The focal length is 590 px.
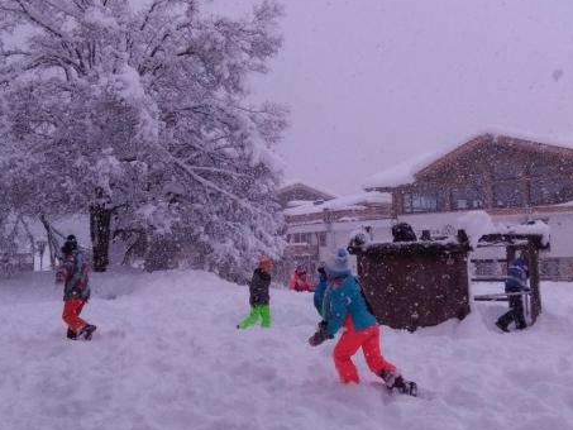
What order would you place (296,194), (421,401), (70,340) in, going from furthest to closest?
(296,194)
(70,340)
(421,401)

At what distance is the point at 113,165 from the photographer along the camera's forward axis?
50.9ft

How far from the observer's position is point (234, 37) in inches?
734

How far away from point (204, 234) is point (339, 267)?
12.2 metres

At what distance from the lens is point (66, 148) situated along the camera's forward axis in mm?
17219

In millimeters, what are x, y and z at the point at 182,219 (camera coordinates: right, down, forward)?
(-3152, 122, 18069)

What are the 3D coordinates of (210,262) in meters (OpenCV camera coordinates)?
(-2.50, 1.55, 19.65)

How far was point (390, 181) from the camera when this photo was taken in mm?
33108

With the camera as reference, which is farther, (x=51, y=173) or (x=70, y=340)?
(x=51, y=173)

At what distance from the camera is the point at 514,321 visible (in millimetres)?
9377

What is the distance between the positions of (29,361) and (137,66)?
12425 mm

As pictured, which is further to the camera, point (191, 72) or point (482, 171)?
point (482, 171)

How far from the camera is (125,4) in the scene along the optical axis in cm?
1894

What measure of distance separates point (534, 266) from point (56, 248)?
649 inches

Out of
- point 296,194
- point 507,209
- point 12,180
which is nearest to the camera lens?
point 12,180

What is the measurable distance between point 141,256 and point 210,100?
598 cm

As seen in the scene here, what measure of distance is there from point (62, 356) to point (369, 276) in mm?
4584

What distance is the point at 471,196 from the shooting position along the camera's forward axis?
3112 centimetres

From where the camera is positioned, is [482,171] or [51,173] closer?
[51,173]

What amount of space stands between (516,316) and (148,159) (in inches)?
455

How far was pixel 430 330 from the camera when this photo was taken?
875cm

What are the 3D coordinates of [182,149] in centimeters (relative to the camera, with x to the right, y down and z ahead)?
(-333, -210, 1894)

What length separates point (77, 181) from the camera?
1671 centimetres
